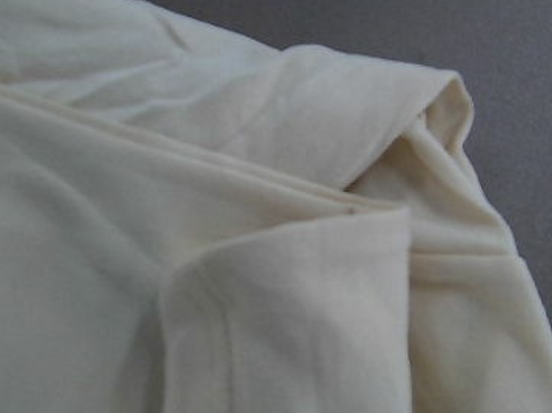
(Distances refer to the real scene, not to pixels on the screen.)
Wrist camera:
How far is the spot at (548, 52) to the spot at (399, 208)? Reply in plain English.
The straight-line distance between the spot at (548, 52) and the spot at (399, 208) is 7.0 cm.
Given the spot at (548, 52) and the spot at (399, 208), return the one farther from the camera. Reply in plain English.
Of the spot at (548, 52) and the spot at (399, 208), the one sitting further away is the spot at (548, 52).
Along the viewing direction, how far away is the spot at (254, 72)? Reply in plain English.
From where the picture was taken, the spot at (254, 72) is about 16.0 cm away.
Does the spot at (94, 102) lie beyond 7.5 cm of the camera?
yes
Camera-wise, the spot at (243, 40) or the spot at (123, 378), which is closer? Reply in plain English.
Looking at the spot at (243, 40) and the spot at (123, 378), the camera sits closer to the spot at (123, 378).
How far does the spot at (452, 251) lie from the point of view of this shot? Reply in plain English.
Relative to the camera, the spot at (452, 251) sits at a depth of 15.1 cm.
